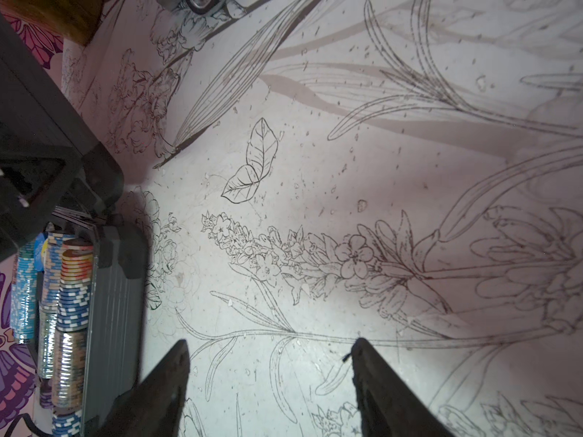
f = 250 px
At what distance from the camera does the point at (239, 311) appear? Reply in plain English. The point at (239, 311) sits 18.3cm from the camera.
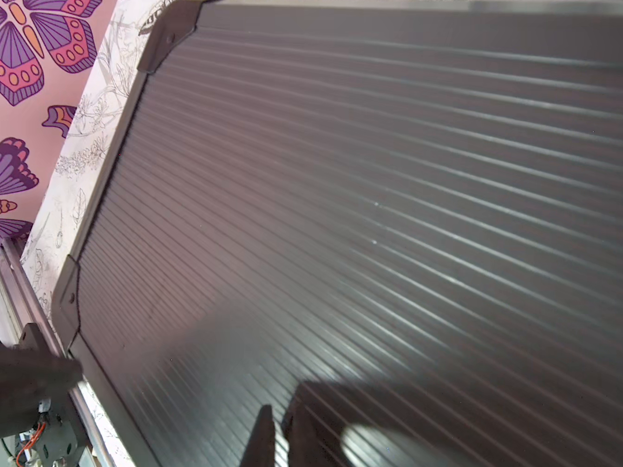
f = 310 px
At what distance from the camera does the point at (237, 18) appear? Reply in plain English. The point at (237, 18) sits 14.4cm from the camera.
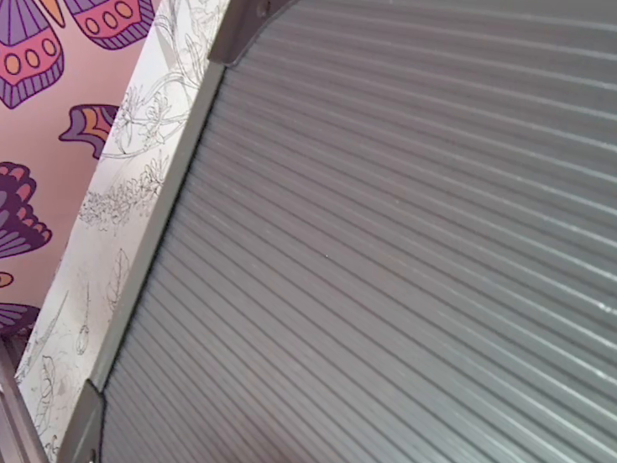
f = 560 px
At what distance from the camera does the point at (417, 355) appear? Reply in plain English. The point at (417, 355) sits 11.5cm from the camera.
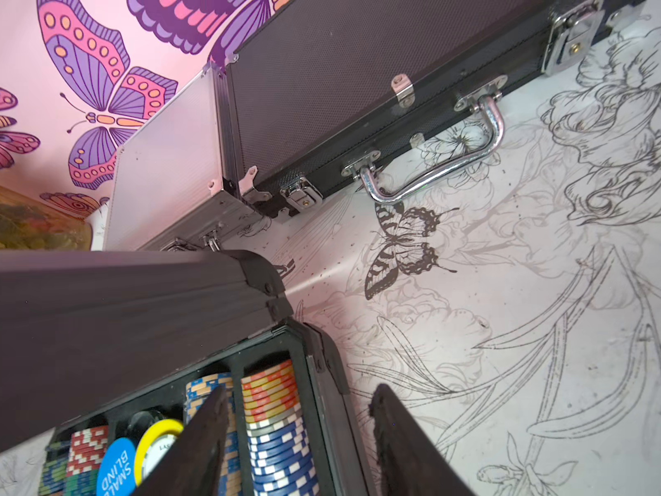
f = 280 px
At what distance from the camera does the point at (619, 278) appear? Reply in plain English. The point at (619, 278) sits 17.4cm from the camera.
